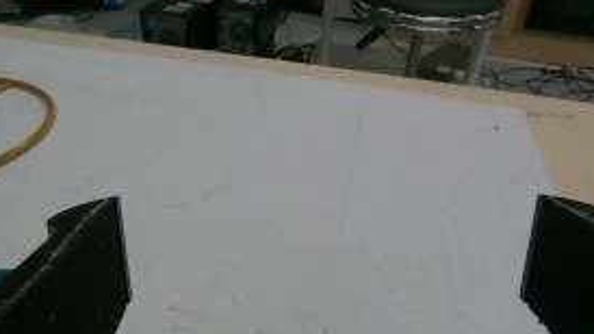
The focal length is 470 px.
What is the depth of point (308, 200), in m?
0.266
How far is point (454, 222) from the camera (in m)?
0.257
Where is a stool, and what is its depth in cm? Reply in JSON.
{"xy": [419, 3], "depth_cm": 92.5}
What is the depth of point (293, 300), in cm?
20.7
